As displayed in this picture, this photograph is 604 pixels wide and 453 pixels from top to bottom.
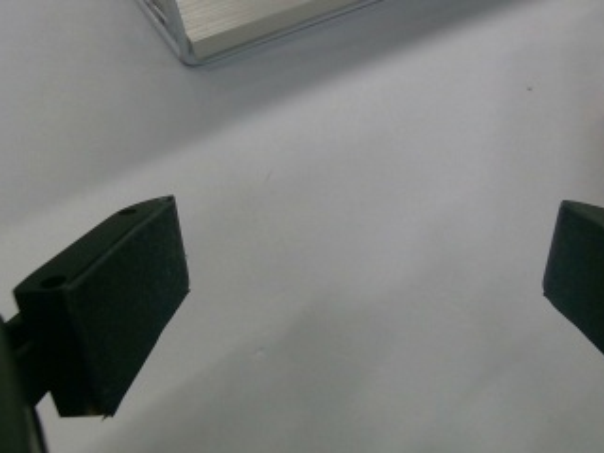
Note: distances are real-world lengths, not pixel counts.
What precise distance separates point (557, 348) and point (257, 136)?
0.470 feet

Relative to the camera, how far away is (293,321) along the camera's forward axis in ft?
0.46

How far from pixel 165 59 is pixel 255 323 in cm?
15.1

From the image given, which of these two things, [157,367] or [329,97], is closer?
[157,367]

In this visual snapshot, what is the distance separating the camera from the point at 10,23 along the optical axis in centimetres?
23.6

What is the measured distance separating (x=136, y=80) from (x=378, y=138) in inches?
4.82

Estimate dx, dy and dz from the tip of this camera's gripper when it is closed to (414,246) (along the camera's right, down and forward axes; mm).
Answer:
(23, 5, 42)

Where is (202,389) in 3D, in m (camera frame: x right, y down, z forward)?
(-0.030, 0.051, 0.129)

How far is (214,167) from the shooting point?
0.18 m

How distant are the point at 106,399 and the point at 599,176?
193mm

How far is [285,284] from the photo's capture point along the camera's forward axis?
0.15m

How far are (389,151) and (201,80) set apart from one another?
10.1cm

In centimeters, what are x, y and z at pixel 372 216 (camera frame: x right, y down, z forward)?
(2.8, -0.4, 16.0)

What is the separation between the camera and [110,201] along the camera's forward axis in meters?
0.17

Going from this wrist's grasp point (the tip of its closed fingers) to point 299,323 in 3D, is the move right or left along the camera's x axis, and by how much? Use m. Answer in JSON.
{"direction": "left", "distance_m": 0.020}

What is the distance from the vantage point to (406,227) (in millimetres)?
156

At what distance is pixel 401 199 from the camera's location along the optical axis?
16.4cm

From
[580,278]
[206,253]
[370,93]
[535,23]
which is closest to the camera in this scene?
[580,278]

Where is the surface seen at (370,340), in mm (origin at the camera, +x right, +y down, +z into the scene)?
(23, 38, 134)

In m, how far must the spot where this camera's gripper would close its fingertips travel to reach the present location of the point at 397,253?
0.04

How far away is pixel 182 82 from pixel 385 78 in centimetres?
10.1

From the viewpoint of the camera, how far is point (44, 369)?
6.9cm

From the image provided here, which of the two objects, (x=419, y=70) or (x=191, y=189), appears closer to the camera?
(x=191, y=189)

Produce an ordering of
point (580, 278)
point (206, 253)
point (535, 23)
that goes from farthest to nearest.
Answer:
point (535, 23) > point (206, 253) > point (580, 278)

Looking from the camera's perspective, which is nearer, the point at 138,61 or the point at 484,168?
the point at 484,168

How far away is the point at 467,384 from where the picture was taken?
125 mm

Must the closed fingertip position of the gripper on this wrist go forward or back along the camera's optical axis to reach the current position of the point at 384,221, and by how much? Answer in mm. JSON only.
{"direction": "forward", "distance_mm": 48}
